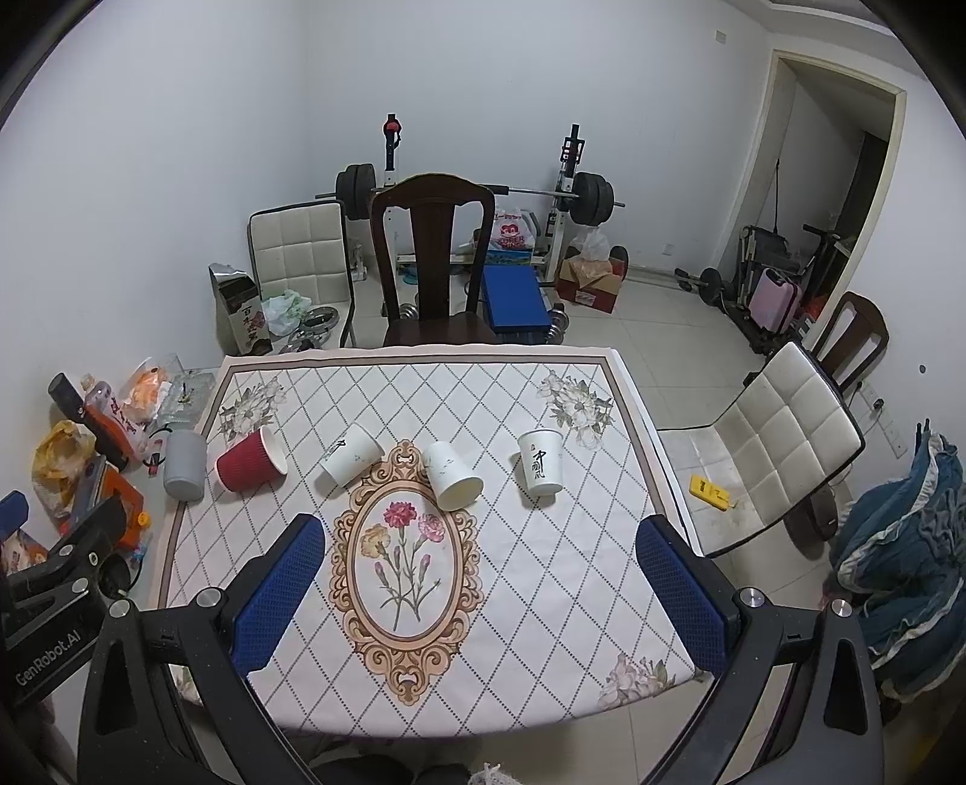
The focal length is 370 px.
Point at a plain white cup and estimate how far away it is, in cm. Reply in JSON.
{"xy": [454, 483], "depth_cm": 50.1}
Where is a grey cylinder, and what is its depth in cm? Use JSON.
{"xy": [186, 456], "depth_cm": 47.8}
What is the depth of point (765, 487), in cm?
84.9
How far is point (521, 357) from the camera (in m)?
0.78
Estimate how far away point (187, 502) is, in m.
0.49
